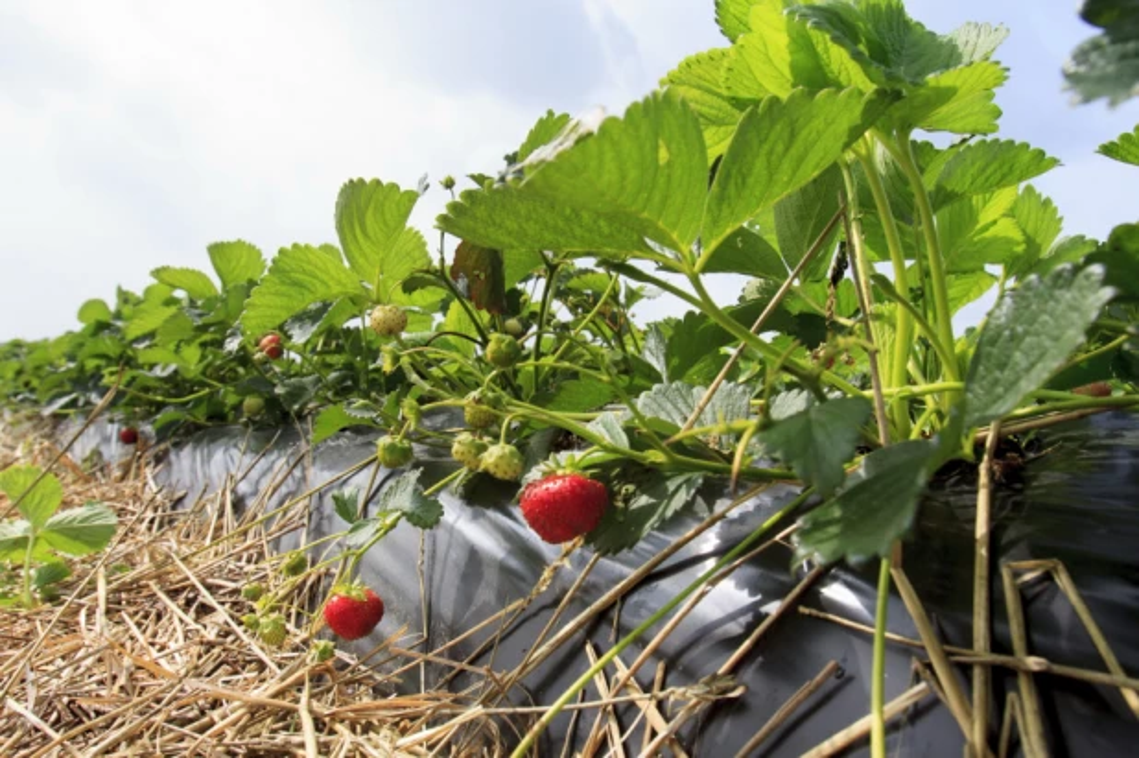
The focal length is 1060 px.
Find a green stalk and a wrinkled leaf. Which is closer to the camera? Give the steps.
Green stalk: at (900, 281), depth ≈ 42.1 cm
Wrinkled leaf: at (1031, 338), depth ≈ 29.3 cm
Comparison: 29.3 < 42.1
Answer: wrinkled leaf
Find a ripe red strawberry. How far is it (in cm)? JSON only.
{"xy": [564, 506], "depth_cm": 41.1}
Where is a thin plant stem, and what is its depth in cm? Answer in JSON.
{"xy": [929, 253], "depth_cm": 40.1}
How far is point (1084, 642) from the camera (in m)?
0.319
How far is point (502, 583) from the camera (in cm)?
51.7
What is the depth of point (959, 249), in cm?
50.6
